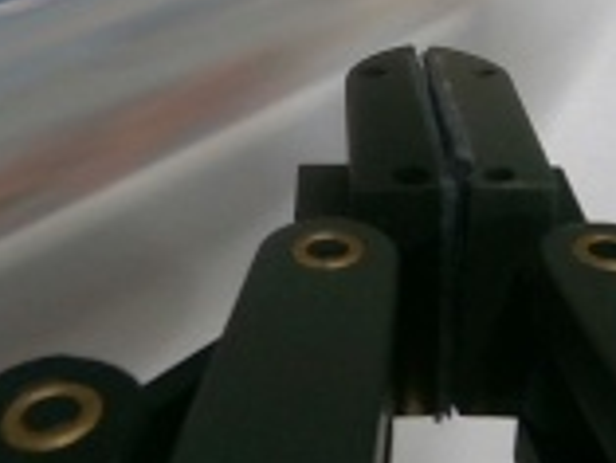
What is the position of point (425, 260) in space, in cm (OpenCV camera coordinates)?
(1.2, 0.3, 8.8)

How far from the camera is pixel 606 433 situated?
65 millimetres

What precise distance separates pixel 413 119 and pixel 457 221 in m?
0.017

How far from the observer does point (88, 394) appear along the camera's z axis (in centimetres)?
6.6

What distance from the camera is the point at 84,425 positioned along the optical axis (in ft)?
0.209

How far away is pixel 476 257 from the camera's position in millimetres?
86

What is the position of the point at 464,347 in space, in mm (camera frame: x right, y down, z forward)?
(16, 12, 89)

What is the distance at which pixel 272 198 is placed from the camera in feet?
0.496

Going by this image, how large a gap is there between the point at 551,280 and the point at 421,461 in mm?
67

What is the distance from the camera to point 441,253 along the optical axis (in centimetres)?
8.8

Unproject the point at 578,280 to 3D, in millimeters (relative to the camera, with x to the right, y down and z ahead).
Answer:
(24, 4, 74)

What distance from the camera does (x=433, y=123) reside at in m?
0.100

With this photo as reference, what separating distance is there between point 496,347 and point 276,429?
0.119 ft

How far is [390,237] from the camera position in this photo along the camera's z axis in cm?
8.8

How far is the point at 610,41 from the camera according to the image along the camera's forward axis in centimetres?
18.3
